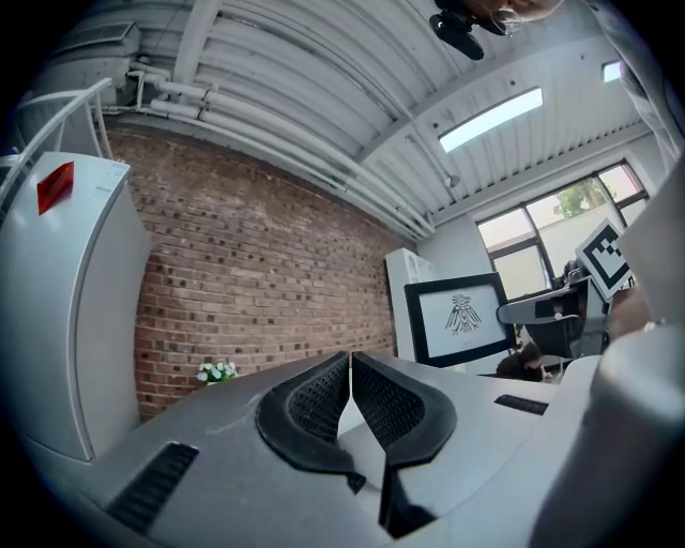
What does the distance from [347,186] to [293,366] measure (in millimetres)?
1832

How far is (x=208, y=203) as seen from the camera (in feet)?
2.76

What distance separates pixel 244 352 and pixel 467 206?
3314 mm

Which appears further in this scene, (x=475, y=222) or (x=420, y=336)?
(x=475, y=222)

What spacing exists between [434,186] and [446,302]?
8.348 feet

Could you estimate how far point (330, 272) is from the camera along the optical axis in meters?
1.38

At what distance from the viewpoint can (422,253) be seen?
2760mm

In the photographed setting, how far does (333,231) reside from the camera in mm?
1545

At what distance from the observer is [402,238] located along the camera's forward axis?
2582 millimetres

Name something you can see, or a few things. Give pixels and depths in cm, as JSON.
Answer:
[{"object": "frame seen", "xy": [459, 318], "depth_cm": 17.8}]

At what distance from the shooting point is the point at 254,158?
1.15 m

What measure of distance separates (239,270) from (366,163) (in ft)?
5.13

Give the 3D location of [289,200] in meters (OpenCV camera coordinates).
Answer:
(-0.483, -0.630, 1.296)

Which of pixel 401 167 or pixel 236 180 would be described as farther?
pixel 401 167

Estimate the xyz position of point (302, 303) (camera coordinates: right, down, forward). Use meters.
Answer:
(-0.310, 0.218, 1.141)

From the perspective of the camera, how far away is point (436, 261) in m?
2.56

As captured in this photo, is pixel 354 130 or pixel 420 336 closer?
pixel 420 336

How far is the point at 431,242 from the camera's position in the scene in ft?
8.70
